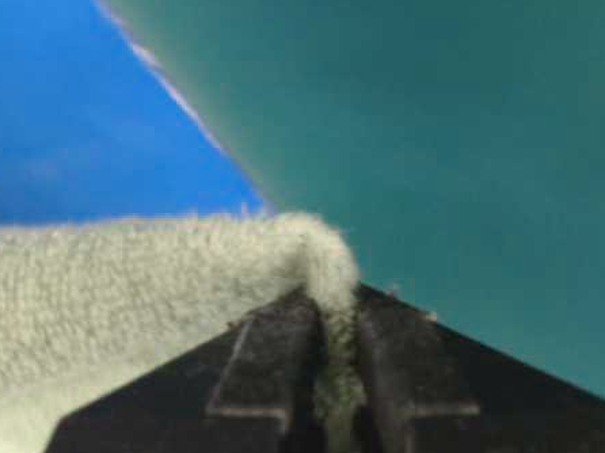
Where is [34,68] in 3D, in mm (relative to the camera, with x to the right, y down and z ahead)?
(-107, -63, 359)

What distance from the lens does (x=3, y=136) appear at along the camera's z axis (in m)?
0.349

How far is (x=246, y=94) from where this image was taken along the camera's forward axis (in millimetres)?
347

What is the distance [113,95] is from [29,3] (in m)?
0.047

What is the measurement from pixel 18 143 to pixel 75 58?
43mm

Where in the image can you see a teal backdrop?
[547,106]

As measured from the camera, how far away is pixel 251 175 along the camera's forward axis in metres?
0.383

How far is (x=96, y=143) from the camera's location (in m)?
0.363

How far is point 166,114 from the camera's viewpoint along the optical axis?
1.238 ft

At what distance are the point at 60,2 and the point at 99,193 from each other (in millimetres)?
78

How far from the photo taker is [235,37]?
0.328 metres

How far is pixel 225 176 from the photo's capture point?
1.244 ft

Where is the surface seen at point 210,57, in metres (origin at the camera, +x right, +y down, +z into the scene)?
(-0.035, -0.065, 0.345)

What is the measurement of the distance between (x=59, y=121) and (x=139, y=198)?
0.145ft

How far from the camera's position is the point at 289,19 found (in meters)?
0.305

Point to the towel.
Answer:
(98, 304)
